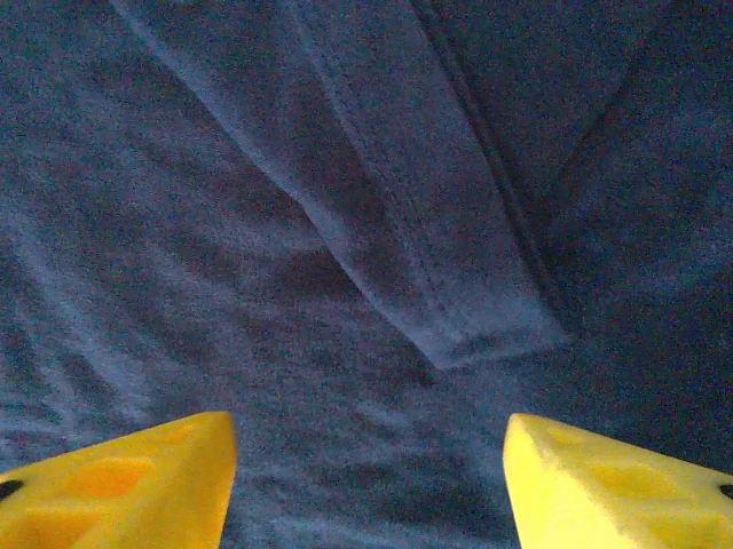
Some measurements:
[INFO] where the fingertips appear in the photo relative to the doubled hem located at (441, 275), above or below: below
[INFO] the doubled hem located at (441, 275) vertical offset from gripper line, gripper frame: up by 23mm
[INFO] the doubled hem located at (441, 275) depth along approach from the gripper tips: 28mm
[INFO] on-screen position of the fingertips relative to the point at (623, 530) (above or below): above
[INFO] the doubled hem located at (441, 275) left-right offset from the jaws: right by 17mm
